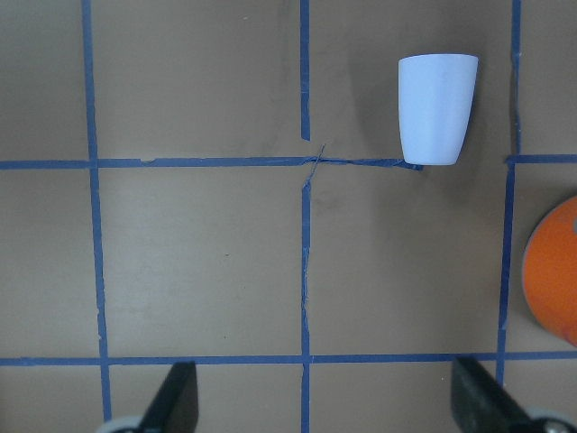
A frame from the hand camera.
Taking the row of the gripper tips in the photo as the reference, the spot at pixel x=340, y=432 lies below it.
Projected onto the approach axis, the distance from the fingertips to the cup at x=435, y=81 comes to 26.6 centimeters.
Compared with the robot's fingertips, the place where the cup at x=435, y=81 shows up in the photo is higher.
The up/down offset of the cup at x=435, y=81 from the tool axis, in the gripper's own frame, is 16.4 centimeters up.
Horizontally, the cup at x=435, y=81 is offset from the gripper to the right.
